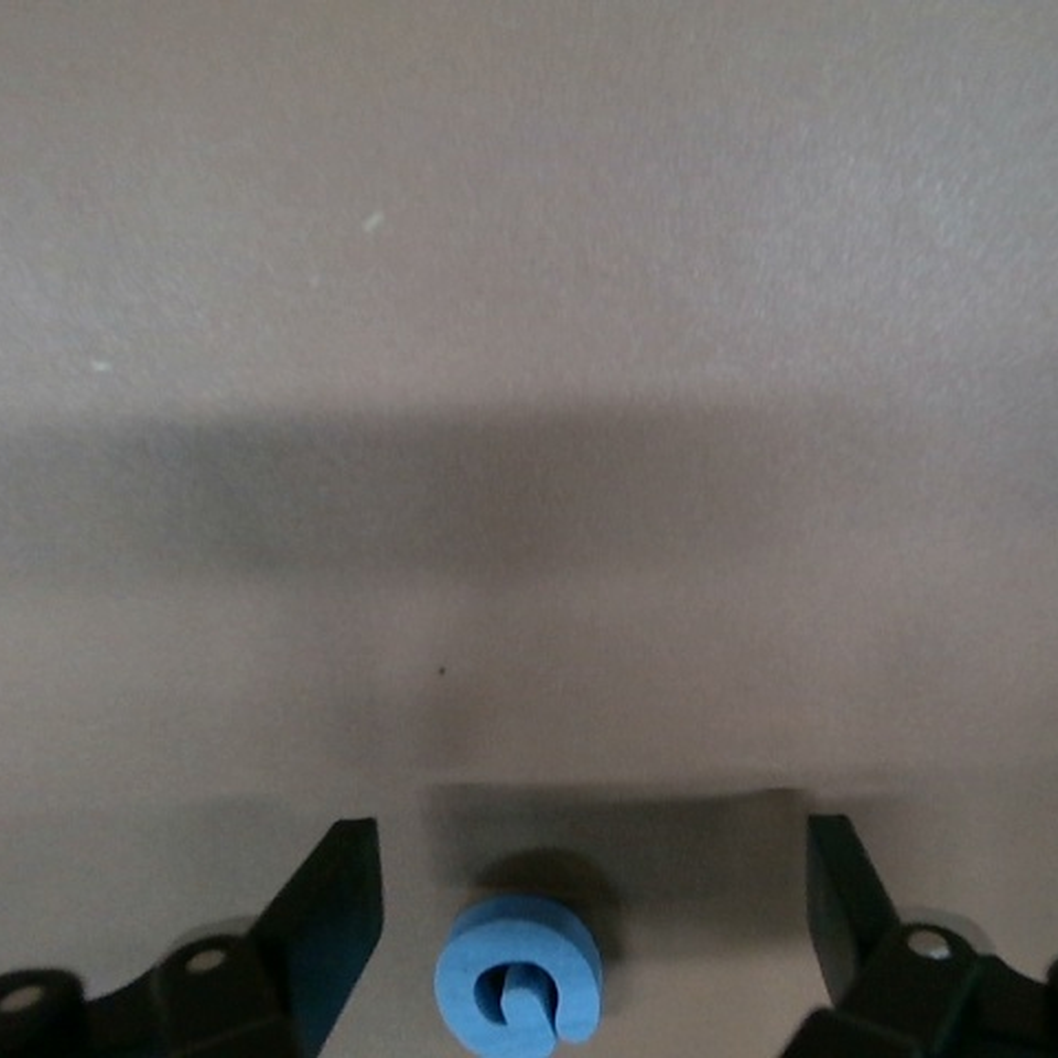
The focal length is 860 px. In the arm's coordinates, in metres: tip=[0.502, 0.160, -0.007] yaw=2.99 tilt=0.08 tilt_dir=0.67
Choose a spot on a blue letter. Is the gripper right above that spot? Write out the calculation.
Blue letter: pixel (514, 984)
Going straight down, the gripper lands at: (592, 842)
Gap right in the image ≈ -0.014 m
Gap up in the image ≈ -0.024 m
Image right, in the arm's axes = (cos(yaw), sin(yaw)) = (cos(2.99), sin(2.99)) = (-0.989, 0.151)
Image up, in the arm's axes = (-sin(yaw), cos(yaw)) = (-0.151, -0.989)
Move = gap right · image right + gap up · image up = -0.014 · (-0.989, 0.151) + (-0.024) · (-0.151, -0.989) = (0.017, 0.022) m
Target = tip + move = (0.502, 0.160) + (0.017, 0.022) = (0.519, 0.182) m
Distance to move = √(0.017² + 0.022²) = 0.028 m
Lined up (within 0.02 m)? 0.028 ≥ 0.02, so no
